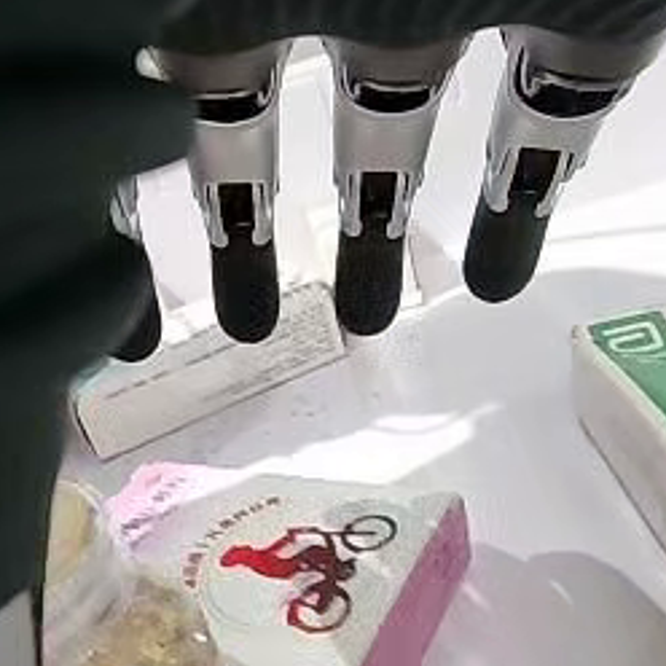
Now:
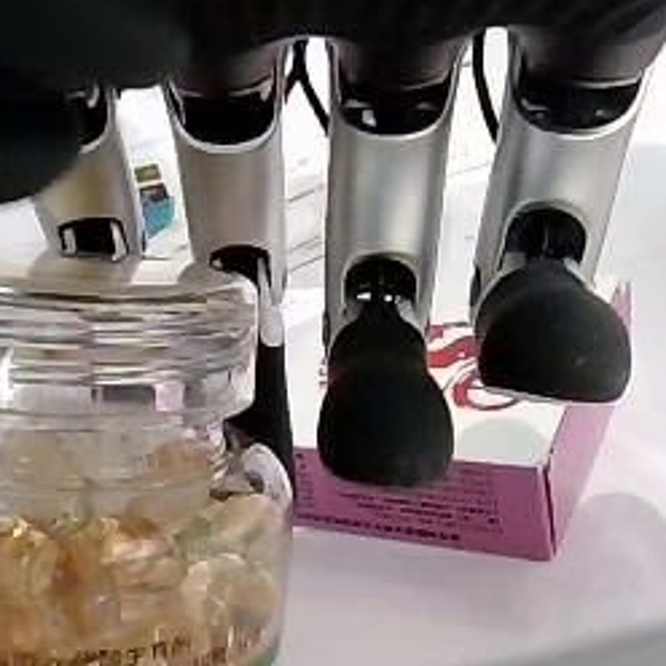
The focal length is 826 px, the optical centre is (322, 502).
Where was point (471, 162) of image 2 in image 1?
hidden
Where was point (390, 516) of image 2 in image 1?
out of view
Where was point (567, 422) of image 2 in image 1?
[379, 648]
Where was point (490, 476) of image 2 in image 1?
out of view
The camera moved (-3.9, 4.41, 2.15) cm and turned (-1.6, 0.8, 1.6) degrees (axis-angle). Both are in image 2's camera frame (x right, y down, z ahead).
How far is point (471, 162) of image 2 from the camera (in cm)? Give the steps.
Same point in image 1: hidden, so can't triangulate
Depth ≈ 33.9 cm
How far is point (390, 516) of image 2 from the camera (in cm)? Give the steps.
Same point in image 1: out of view, so can't triangulate
Depth ≈ 18.3 cm
